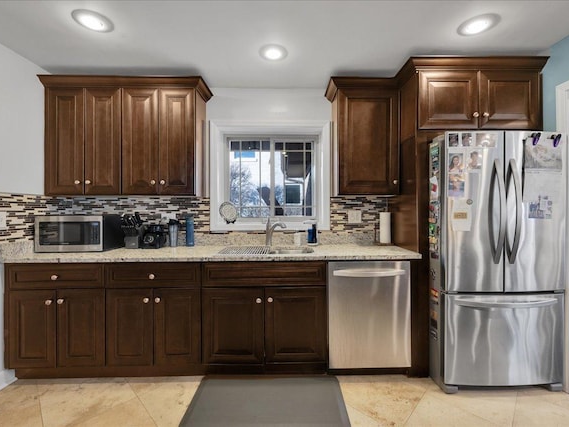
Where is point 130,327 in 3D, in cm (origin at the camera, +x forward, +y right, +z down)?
(233, -113, 83)

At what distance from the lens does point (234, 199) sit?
3.23 metres

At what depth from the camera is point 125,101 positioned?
8.76ft

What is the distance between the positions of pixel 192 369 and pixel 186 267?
2.50 ft

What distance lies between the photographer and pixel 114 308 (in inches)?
91.6

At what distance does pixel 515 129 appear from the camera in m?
2.36

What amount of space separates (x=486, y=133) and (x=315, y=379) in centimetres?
210

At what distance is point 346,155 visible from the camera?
108 inches

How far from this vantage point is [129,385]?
2.28m

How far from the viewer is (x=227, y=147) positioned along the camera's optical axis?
126 inches

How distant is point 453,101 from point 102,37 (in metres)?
2.56

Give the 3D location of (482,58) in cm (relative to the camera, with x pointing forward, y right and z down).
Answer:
(234, 149, -116)

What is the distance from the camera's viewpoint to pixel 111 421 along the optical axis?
6.29ft

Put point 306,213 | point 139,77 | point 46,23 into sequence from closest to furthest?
point 46,23 → point 139,77 → point 306,213

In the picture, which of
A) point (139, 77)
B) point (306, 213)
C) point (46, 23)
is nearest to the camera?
point (46, 23)

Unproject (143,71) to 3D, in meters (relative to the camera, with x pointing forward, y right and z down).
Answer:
(2.68, -1.19, -1.20)

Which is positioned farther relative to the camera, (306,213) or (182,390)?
(306,213)

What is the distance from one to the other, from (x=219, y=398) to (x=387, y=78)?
2.78 m

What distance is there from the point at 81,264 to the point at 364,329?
2134 mm

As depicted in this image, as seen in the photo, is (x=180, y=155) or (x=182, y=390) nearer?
(x=182, y=390)

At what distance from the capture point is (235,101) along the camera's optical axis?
305 centimetres

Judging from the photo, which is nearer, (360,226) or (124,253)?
(124,253)

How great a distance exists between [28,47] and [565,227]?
13.2 ft
